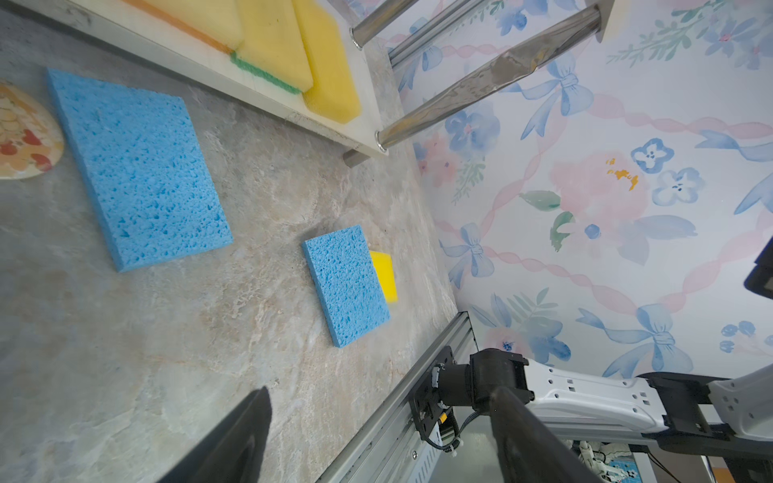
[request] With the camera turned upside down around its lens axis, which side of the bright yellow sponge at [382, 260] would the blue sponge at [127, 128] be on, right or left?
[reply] Right
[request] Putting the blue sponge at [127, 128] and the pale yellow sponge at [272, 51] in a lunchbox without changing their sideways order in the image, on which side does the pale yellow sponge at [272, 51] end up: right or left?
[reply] Right
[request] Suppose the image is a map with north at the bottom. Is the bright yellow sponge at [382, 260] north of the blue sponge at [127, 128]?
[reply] Yes
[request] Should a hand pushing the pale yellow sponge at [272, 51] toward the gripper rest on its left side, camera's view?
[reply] Yes
